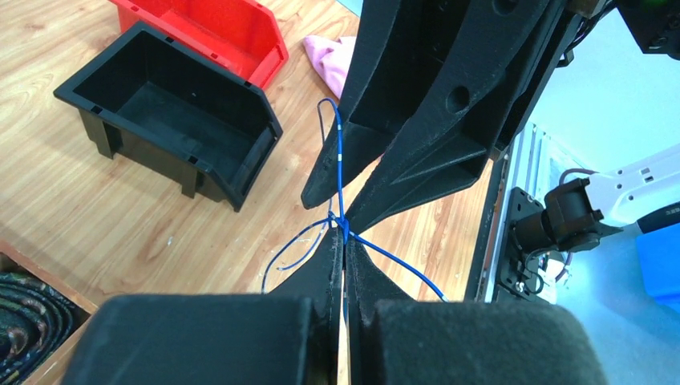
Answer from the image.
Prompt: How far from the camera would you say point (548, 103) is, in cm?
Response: 70

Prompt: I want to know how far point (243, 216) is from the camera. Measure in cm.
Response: 39

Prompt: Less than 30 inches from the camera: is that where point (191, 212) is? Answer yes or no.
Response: Yes

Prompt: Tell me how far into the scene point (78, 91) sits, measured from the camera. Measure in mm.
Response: 302

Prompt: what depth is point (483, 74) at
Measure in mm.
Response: 110

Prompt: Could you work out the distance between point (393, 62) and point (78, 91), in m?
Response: 0.30

